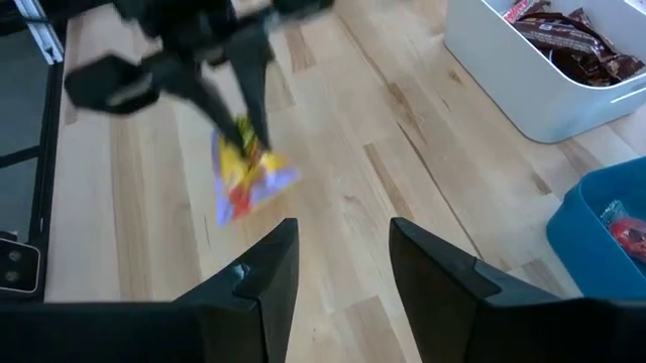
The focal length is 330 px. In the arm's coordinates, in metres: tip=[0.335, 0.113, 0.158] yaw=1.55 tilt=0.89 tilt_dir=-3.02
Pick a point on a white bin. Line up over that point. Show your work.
White bin: pixel (555, 107)
Spot straight below the gripper: (372, 309)
Gap right in the picture ≈ 0.158 m
Gap up in the picture ≈ 0.143 m
Picture right, in the arm's axes = (cos(yaw), sin(yaw)) = (cos(1.55), sin(1.55)) = (0.021, 1.000)
Picture up, in the arm's axes = (-sin(yaw), cos(yaw)) = (-1.000, 0.021)
Move = gap right · picture right + gap up · picture up = 0.158 · (0.021, 1.000) + 0.143 · (-1.000, 0.021) = (-0.140, 0.161) m
Goal = tip + move = (0.335, 0.113) + (-0.140, 0.161) = (0.195, 0.274) m
Distance to move = √((-0.140)² + 0.161²) = 0.213 m
Lined up before moving (within 0.02 m)? 0.213 ≥ 0.02, so no
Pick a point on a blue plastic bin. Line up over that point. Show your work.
Blue plastic bin: pixel (609, 275)
Spot straight below the gripper: (372, 309)
Gap right in the picture ≈ 0.152 m
Gap up in the picture ≈ 0.012 m
Picture right, in the arm's axes = (cos(yaw), sin(yaw)) = (cos(1.55), sin(1.55)) = (0.021, 1.000)
Picture up, in the arm's axes = (-sin(yaw), cos(yaw)) = (-1.000, 0.021)
Move = gap right · picture right + gap up · picture up = 0.152 · (0.021, 1.000) + 0.012 · (-1.000, 0.021) = (-0.009, 0.152) m
Goal = tip + move = (0.335, 0.113) + (-0.009, 0.152) = (0.326, 0.265) m
Distance to move = √((-0.009)² + 0.152²) = 0.152 m
Lined up before moving (within 0.02 m)? 0.152 ≥ 0.02, so no
